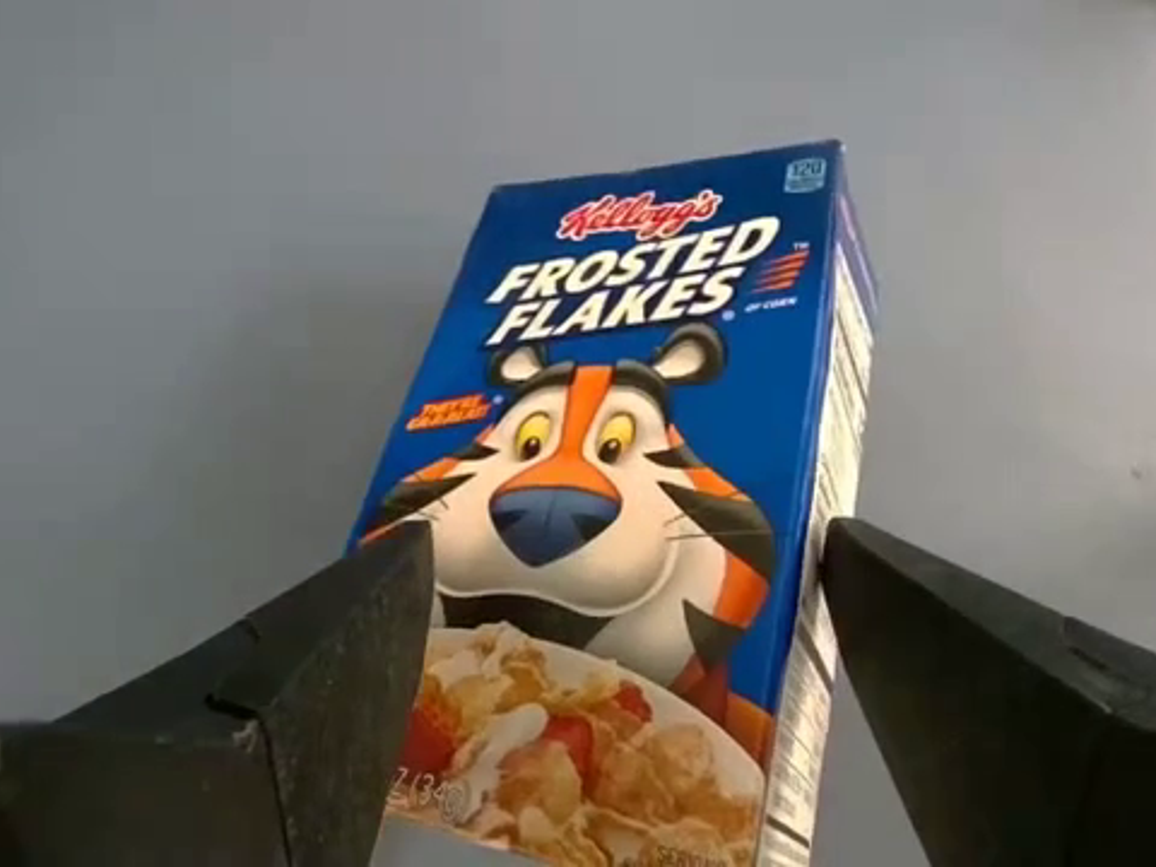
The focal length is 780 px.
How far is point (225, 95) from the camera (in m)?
0.19
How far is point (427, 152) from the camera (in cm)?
19.6
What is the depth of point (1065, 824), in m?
0.06
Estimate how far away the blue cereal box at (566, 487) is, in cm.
12.0
